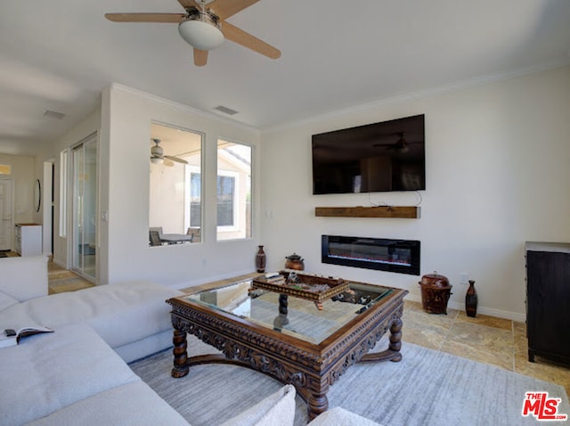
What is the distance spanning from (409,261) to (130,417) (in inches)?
136

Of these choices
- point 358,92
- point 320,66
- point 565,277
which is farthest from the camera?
point 358,92

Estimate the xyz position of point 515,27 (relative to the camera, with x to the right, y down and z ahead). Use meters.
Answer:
(1.86, -1.50, 2.32)

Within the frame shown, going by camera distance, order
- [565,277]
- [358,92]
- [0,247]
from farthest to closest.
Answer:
[0,247], [358,92], [565,277]

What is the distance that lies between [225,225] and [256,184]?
977 millimetres

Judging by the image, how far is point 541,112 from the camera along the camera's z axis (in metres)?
2.89

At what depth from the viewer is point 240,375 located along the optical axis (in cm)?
194

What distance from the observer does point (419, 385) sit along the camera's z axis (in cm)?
186

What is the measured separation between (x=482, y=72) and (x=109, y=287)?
13.9 feet

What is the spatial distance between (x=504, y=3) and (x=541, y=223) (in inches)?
80.9

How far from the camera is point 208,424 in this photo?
1499 millimetres

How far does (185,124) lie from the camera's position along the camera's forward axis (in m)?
4.14

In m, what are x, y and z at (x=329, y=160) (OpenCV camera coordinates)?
(0.66, -0.78, 4.30)

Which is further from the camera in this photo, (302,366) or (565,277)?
(565,277)

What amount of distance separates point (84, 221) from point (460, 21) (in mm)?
5535

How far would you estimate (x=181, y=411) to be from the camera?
158cm

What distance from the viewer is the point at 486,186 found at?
317 cm

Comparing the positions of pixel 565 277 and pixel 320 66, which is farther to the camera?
pixel 320 66

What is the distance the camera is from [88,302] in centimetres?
207

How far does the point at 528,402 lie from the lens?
5.65 feet

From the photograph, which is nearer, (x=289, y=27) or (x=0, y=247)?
(x=289, y=27)

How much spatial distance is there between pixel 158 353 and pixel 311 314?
4.16 ft

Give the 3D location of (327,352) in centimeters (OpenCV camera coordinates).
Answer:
(19, 62, 127)
